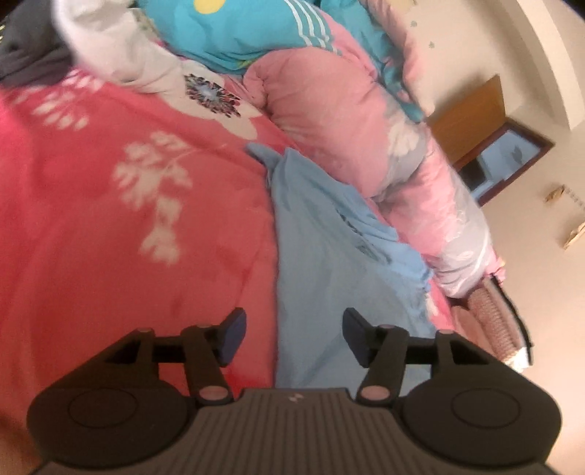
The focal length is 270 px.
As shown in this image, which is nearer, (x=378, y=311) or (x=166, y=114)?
(x=166, y=114)

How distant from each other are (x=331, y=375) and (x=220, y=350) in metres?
0.154

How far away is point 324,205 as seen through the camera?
409 mm

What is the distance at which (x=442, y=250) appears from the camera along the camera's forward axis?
70.3 cm

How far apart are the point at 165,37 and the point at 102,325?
522mm

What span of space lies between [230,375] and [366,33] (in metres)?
0.773

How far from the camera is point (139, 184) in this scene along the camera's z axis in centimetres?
17.7

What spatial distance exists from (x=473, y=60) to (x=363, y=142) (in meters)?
2.703

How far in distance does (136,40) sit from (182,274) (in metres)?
0.337

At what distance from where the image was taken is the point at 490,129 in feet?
7.174

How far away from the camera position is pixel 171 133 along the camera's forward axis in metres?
0.255

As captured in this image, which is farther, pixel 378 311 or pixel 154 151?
pixel 378 311

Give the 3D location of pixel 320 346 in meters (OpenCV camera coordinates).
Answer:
(0.024, 0.086, 0.234)

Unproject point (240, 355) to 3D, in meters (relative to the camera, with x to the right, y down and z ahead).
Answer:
(-0.036, 0.071, 0.171)

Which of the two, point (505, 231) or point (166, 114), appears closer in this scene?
point (166, 114)

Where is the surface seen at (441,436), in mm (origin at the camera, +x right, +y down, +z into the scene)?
(29, 37, 39)

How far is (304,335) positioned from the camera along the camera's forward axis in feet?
0.738

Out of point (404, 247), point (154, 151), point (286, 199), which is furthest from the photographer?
point (404, 247)

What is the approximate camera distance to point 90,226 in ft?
0.421

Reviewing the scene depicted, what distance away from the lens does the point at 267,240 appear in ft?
0.878

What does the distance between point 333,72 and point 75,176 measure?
1.525 feet

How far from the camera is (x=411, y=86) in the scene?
0.516 metres

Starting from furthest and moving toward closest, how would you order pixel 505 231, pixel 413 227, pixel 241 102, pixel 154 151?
pixel 505 231, pixel 413 227, pixel 241 102, pixel 154 151
